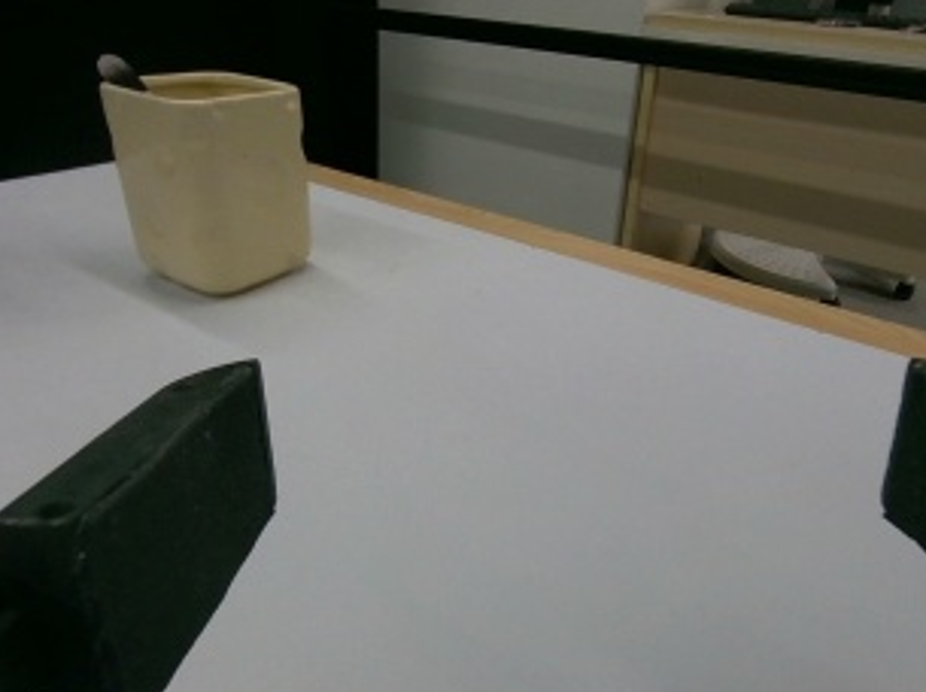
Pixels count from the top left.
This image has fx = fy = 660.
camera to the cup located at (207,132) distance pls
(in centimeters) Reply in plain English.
The scene depth at the cup located at (207,132) is 32.8 cm.
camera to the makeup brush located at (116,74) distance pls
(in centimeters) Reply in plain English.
The scene depth at the makeup brush located at (116,74) is 35.0 cm.
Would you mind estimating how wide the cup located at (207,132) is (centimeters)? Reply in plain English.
The cup located at (207,132) measures 9.5 cm across.
